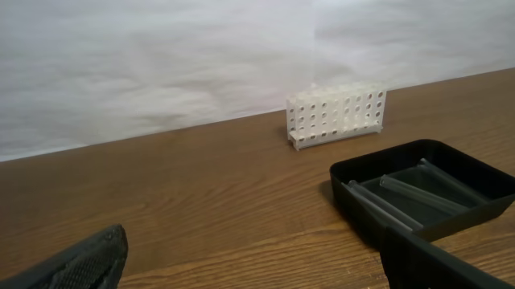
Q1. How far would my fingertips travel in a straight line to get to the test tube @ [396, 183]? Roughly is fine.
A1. 14 inches

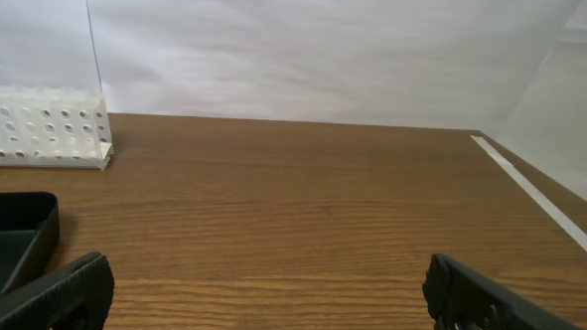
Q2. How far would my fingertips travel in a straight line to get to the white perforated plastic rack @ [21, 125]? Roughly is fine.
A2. 17 inches

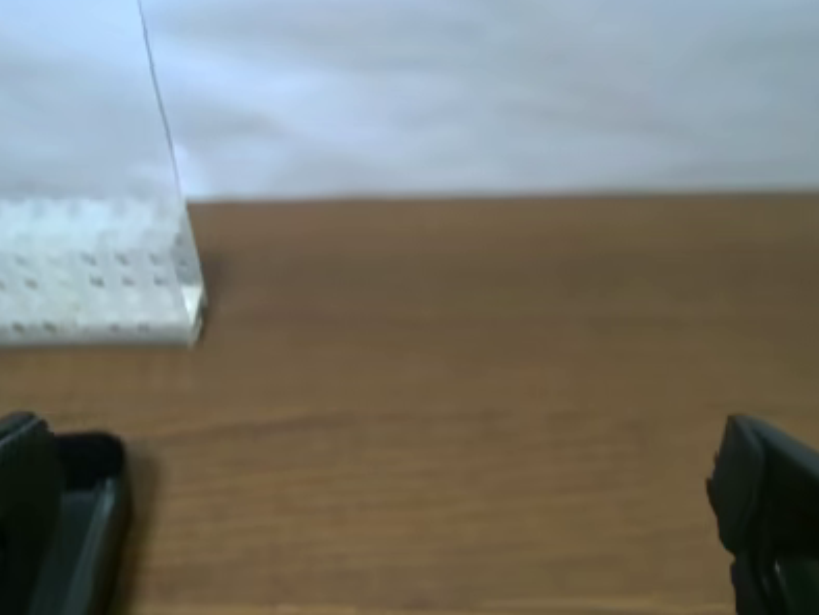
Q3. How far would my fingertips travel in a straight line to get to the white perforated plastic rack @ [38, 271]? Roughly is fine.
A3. 16 inches

